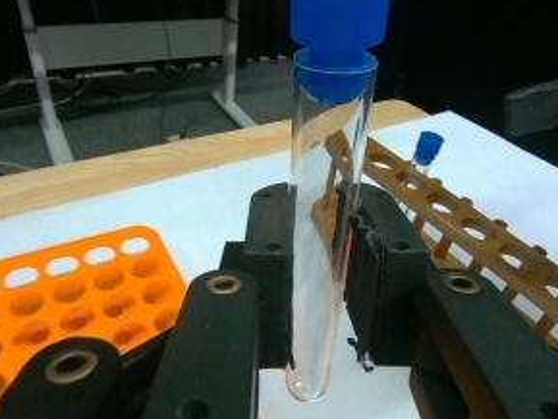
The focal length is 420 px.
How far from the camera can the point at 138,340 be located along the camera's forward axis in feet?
0.739

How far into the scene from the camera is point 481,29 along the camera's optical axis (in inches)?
46.14

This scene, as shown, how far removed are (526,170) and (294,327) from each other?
1.741ft

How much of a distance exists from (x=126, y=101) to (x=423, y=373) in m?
2.048

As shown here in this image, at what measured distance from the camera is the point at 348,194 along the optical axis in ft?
0.255

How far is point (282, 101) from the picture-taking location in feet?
6.952

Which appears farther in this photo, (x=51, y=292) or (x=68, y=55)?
(x=68, y=55)

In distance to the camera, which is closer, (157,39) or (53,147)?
(53,147)

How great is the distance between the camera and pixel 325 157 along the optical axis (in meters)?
0.072

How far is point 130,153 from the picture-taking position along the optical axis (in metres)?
0.489

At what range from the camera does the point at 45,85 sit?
4.912 ft

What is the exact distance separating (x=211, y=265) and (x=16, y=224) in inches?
6.60

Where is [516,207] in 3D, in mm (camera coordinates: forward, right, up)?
(454, 258, 2)

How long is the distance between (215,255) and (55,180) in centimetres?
21.0

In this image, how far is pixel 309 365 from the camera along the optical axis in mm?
101

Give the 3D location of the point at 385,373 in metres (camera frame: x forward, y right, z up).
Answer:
(0.281, 0.071, -0.110)

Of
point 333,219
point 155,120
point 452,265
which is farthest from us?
point 155,120
